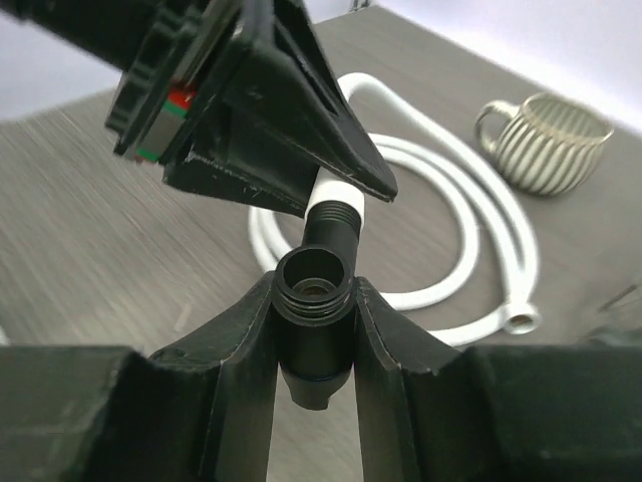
<question>Distance of the white hose at column 473, row 183 from the gripper fingertips, in cm? Tell me briefly.</question>
<answer>Approximately 31.5 cm.</answer>
<question>How far left/right must the TCP travel to sit in line with the free end nut at column 523, row 316, in cm? Tell me briefly.</question>
<answer>From here, 15.7 cm to the right.</answer>
<question>I need the approach-axis distance from the fingertips to the free end nut at column 523, row 316. Report lengths in cm. Answer in a sentence.</question>
<answer>The free end nut at column 523, row 316 is 6.6 cm ahead.</answer>
